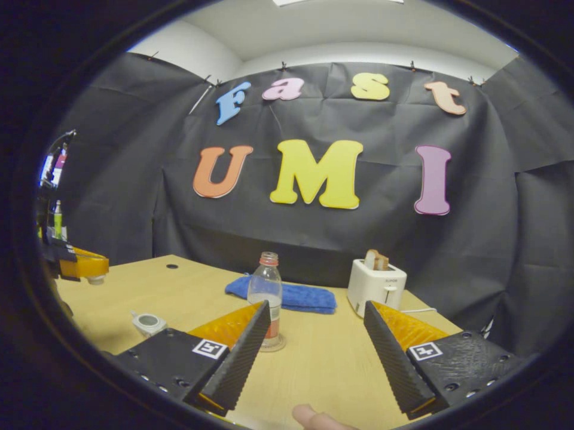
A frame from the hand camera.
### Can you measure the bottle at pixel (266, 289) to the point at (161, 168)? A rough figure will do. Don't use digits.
one hundred twenty-six centimetres

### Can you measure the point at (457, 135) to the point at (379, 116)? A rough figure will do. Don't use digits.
thirty-seven centimetres

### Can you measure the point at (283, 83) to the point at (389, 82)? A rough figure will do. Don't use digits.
sixty-two centimetres

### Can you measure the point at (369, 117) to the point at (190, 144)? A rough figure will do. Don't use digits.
one hundred eight centimetres

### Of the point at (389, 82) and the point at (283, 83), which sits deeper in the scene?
the point at (283, 83)

